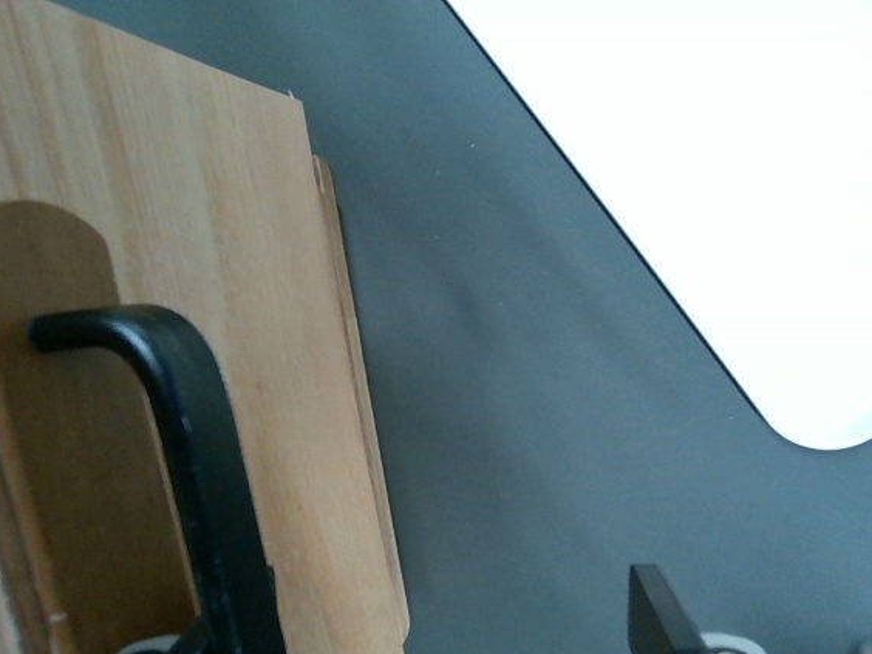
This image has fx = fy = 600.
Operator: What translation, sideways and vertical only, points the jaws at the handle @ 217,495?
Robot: left 37 mm and up 38 mm
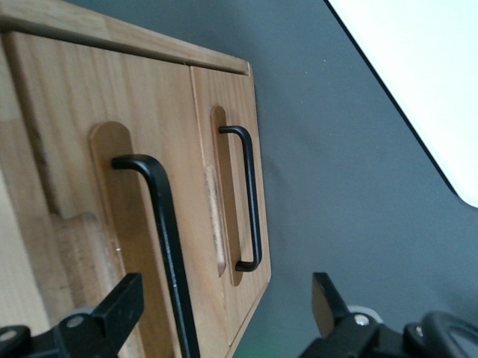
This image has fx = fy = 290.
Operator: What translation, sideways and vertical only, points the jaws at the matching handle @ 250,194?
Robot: right 18 mm and up 17 mm
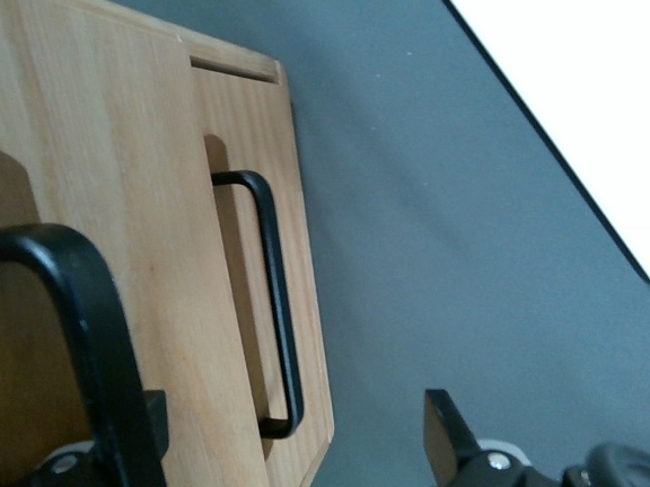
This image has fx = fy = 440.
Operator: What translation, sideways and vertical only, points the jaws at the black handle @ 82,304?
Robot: left 40 mm and up 49 mm
